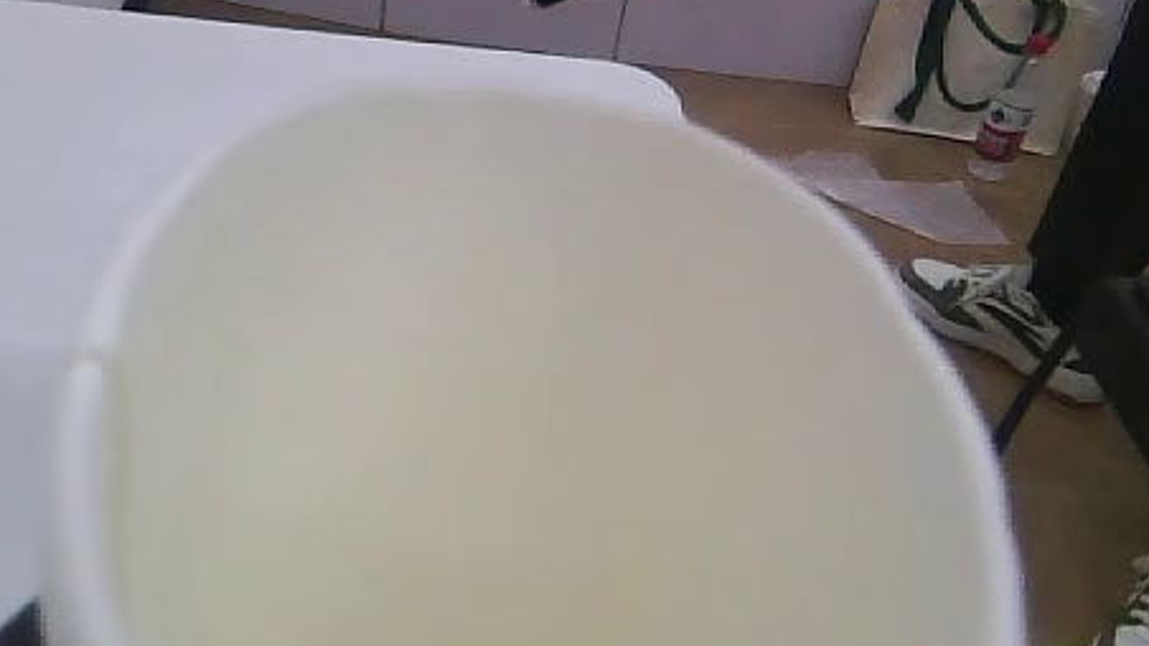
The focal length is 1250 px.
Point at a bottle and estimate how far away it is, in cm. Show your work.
Location: (1013, 108)
Endpoints: (982, 179), (1042, 34)
Span in the image = √((1042 - 982)² + (179 - 34)²) = 157 px
Actual span ≈ 24.3 cm
Distance = focal length · actual span / span in the image = 1250 · 24.3 / 157 = 193.5 cm
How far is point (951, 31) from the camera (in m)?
1.993
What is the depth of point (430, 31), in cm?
208.7
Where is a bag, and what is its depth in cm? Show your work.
Location: (944, 44)
Endpoints: (868, 39), (1081, 71)
Span in the image = √((1081 - 868)² + (71 - 39)²) = 215 px
Actual span ≈ 33.2 cm
Distance = focal length · actual span / span in the image = 1250 · 33.2 / 215 = 193.0 cm
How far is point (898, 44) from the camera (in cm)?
202.1
